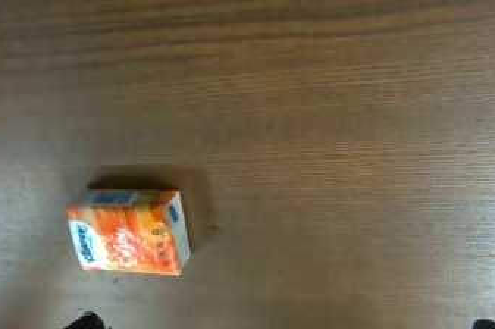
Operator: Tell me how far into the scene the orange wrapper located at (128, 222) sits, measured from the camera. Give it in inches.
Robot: 12.0 in
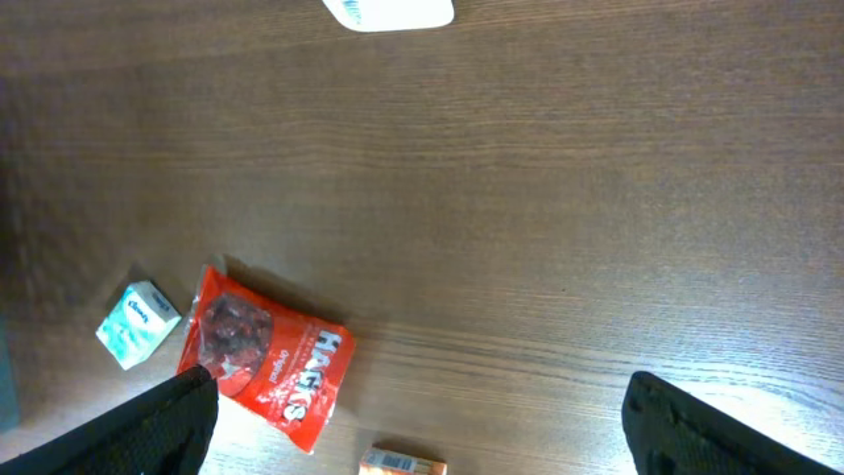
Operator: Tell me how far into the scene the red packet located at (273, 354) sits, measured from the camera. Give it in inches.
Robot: 14.4 in
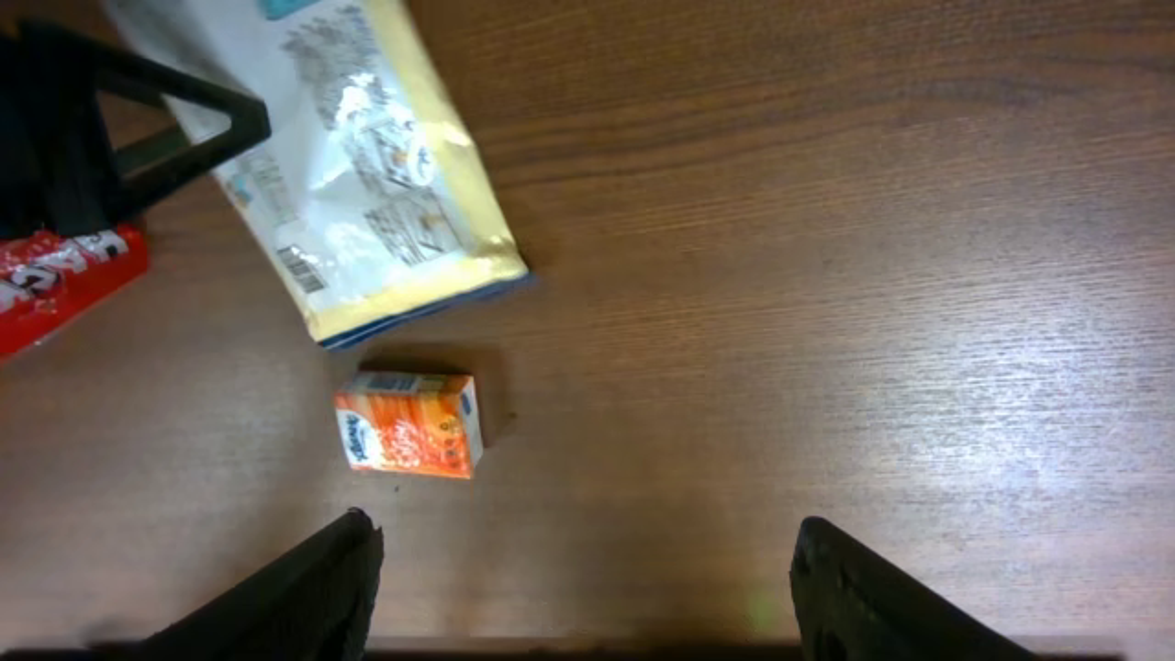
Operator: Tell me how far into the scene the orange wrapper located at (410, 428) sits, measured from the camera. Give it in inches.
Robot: 12.4 in
